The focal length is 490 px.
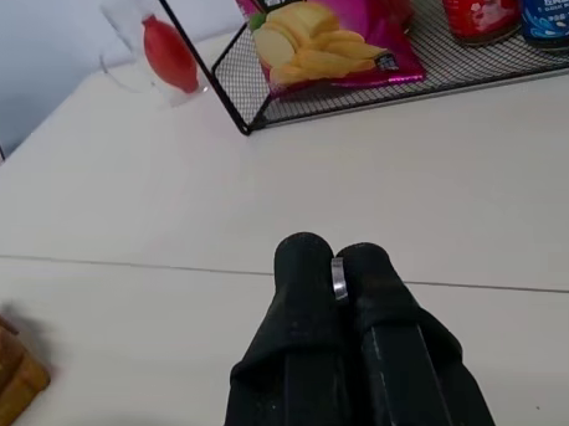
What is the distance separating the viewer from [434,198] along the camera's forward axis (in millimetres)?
278

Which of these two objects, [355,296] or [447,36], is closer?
[355,296]

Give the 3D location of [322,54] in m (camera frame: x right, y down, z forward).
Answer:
(0.028, -0.115, 0.361)

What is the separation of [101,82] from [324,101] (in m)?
0.494

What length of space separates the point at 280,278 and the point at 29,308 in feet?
1.209

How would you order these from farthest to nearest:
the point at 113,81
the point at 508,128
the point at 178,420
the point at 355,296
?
the point at 113,81 → the point at 508,128 → the point at 178,420 → the point at 355,296

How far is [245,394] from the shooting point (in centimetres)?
6.4

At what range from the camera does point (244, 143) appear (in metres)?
0.420

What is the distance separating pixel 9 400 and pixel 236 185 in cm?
20.7

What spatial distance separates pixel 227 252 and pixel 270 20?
16.8 centimetres

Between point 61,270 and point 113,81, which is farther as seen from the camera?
point 113,81

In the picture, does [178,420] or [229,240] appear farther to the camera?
[229,240]

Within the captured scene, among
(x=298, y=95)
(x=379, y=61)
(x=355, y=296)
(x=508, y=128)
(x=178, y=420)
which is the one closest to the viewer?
(x=355, y=296)

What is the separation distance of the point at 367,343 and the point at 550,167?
23.3cm

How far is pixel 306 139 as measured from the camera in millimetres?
381

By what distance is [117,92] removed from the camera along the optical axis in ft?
2.251

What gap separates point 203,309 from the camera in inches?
11.57

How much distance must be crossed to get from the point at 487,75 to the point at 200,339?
9.95 inches

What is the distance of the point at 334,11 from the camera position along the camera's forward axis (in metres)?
0.333

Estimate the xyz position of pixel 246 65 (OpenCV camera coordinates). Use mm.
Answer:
(-33, -128, 431)

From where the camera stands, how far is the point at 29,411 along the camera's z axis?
0.975 ft

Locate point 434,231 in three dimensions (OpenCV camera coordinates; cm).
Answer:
(8.0, 1.0, 26.1)

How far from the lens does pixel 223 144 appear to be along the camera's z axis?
1.425 ft
